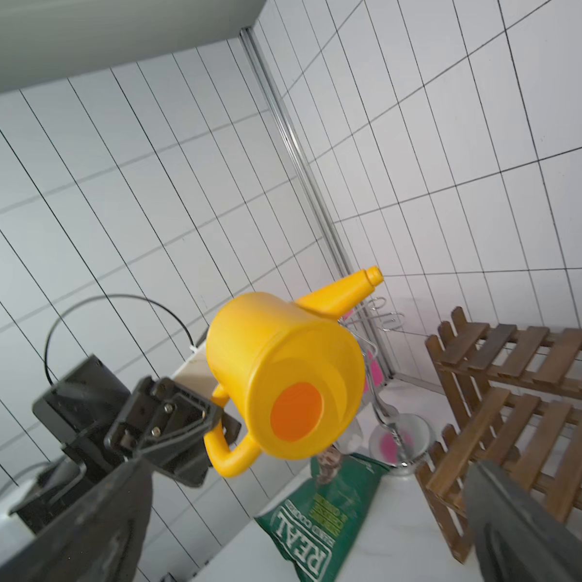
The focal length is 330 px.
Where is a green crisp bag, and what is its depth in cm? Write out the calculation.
Location: (314, 524)
Endpoints: (289, 495), (358, 531)
Span in pixels = sqrt((358 - 289)^2 + (531 - 495)^2) = 78 px
Actual span: about 14.5 cm
Depth = focal length * actual span / span in pixels = 330 * 14.5 / 78 = 61.3 cm
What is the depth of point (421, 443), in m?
0.70
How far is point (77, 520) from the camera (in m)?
0.07
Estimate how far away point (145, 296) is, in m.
0.69
